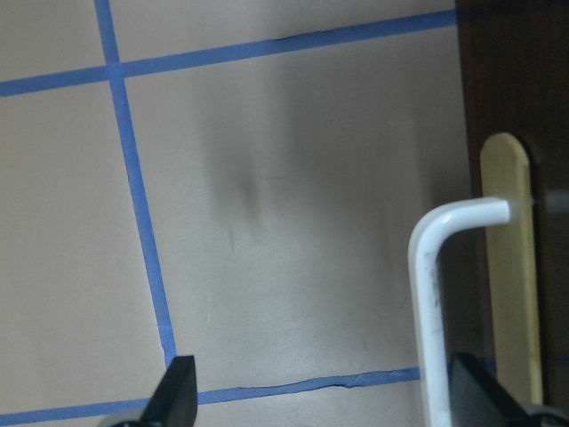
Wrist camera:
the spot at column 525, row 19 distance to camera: 16 cm
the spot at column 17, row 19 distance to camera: 27 cm
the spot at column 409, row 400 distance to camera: 31 cm
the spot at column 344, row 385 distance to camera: 30 cm
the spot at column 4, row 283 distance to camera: 30 cm
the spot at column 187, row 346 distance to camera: 30 cm
